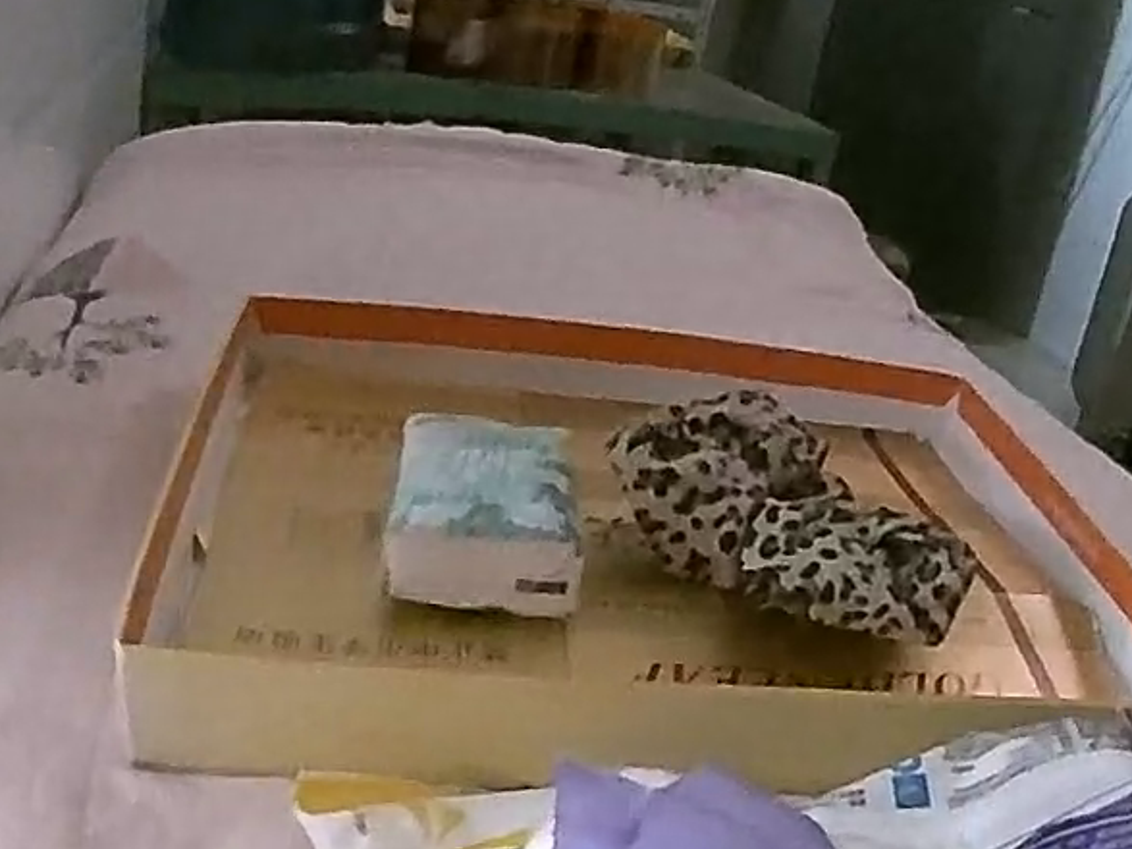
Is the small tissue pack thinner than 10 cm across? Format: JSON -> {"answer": true}
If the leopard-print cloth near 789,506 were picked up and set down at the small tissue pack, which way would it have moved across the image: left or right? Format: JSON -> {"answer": "left"}
